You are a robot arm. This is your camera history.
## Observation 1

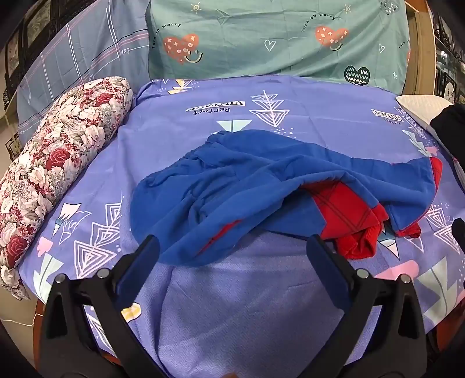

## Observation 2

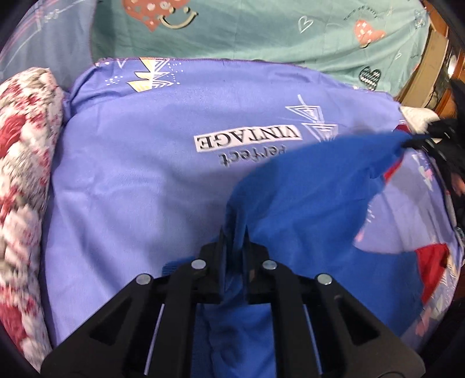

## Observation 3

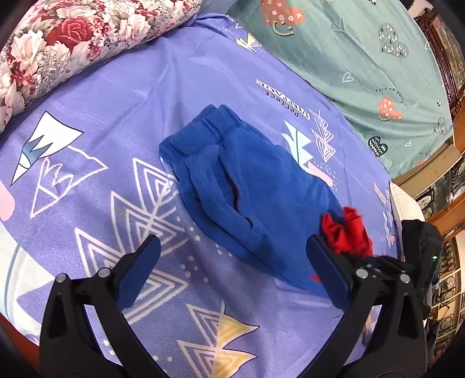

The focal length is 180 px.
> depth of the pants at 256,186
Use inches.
8.2
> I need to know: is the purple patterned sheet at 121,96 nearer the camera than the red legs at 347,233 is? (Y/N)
Y.
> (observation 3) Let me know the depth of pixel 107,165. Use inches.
6.0
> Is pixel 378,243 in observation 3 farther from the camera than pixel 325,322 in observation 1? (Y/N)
Y.
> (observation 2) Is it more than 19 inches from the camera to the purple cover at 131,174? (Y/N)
N.
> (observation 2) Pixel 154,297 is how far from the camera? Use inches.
2.4
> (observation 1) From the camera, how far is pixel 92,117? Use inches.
16.0
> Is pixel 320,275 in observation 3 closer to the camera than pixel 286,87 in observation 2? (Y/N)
Y.
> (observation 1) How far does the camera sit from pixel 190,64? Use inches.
23.0
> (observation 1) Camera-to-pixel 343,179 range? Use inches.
6.2
